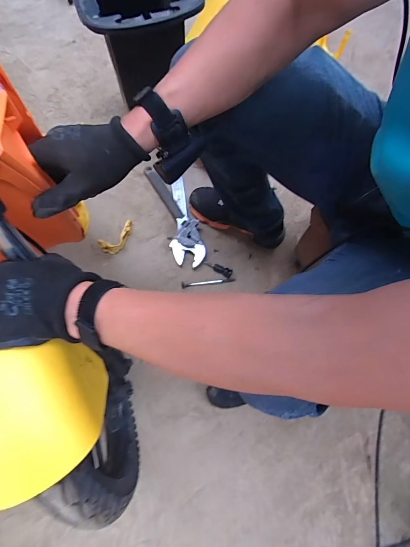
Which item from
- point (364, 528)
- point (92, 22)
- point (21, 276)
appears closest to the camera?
point (21, 276)

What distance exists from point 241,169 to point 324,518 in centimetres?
73.3

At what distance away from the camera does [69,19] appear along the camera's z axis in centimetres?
106.2

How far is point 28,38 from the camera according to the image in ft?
3.350

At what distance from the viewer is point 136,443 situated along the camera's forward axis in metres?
0.567

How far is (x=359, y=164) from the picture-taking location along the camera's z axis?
444mm

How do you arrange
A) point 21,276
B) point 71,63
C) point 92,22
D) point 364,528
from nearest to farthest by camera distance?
point 21,276 → point 92,22 → point 364,528 → point 71,63

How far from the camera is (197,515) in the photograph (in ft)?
1.994

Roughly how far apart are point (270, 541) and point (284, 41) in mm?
843

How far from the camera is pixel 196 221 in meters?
0.785

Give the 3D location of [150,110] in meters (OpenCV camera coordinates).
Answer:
(-0.057, -0.169, 0.303)

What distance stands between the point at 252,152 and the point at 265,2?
191mm

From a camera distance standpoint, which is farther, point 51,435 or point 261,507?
point 261,507

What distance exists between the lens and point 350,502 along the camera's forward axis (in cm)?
62.5

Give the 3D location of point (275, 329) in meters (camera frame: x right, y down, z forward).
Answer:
(0.045, 0.036, 0.188)

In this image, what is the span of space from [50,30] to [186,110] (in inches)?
45.01

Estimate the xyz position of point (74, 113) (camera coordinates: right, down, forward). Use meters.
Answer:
(-0.424, -0.520, 0.943)

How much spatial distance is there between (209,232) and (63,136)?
53.5 cm

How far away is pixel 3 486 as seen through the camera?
26.7 cm

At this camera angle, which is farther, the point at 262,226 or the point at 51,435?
the point at 262,226

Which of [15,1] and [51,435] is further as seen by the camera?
[15,1]

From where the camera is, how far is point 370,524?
0.609m

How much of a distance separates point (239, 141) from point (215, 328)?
335mm
